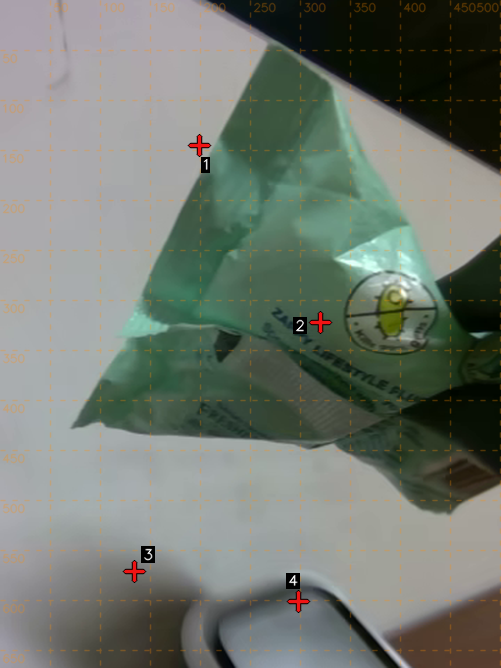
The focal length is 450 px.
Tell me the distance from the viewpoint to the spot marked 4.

194 mm

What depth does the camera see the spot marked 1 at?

227 mm

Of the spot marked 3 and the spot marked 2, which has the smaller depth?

The spot marked 2

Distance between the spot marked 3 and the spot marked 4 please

79 mm

